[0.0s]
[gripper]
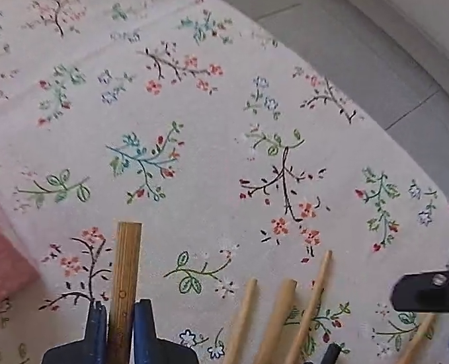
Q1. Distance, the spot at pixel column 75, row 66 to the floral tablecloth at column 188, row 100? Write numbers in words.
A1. Three inches

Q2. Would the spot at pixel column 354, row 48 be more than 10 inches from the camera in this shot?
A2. Yes

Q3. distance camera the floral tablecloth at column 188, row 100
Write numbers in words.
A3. Ten inches

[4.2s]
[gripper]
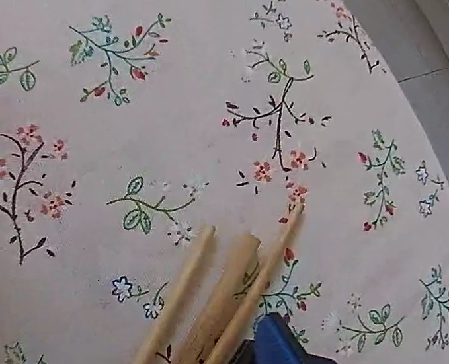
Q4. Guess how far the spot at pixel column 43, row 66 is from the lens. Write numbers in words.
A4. Six inches

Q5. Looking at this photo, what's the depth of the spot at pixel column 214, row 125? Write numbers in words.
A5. Seven inches

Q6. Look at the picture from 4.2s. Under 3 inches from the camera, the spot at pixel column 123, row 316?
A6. No

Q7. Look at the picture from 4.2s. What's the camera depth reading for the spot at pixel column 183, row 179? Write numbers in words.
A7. Seven inches

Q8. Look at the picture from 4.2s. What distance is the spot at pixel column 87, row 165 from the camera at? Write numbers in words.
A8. Six inches

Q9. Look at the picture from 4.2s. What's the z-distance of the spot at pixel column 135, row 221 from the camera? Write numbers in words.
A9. Six inches

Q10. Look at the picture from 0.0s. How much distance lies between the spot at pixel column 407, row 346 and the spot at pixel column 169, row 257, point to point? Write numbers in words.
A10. Six inches

